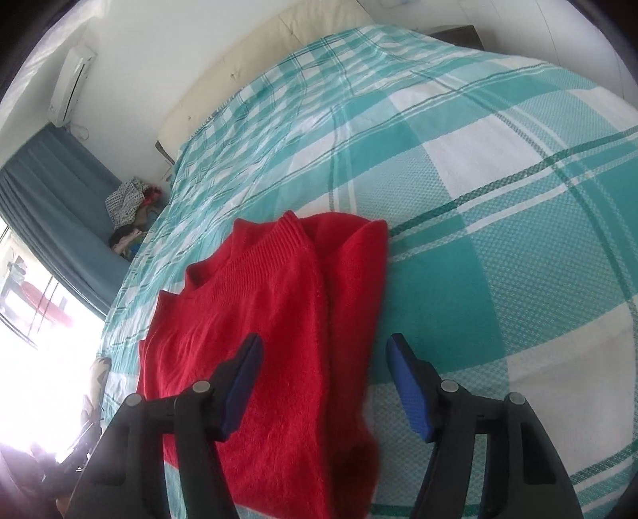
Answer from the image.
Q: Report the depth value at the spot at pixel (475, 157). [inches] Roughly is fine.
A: 5
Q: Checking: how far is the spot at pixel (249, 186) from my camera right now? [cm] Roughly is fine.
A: 41
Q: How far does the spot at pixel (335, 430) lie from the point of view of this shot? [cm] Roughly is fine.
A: 10
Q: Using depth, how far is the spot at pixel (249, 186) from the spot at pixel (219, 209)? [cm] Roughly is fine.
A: 8
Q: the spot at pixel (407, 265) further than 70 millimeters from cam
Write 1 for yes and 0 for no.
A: 1
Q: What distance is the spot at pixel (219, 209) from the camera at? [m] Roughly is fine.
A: 0.43
